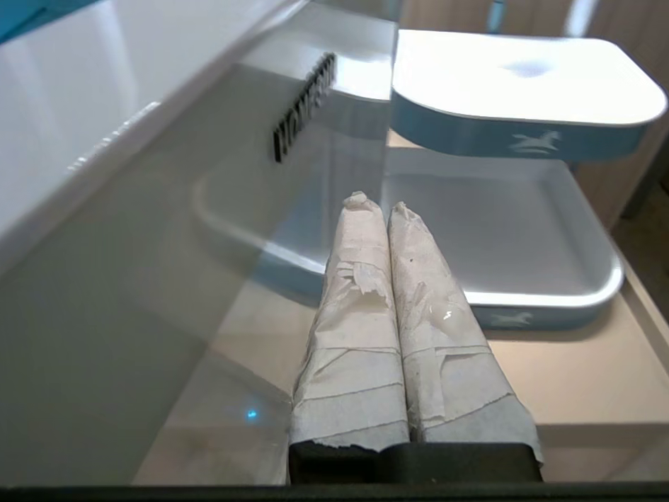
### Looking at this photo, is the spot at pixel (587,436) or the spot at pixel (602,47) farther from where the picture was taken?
The spot at pixel (602,47)

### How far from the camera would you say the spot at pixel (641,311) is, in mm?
611 mm

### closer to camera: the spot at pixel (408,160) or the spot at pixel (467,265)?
The spot at pixel (467,265)

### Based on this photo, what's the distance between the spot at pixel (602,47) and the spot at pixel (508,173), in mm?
246 mm

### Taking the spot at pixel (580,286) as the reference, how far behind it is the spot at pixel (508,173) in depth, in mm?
179 mm

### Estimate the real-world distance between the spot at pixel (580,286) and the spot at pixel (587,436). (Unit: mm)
209 mm

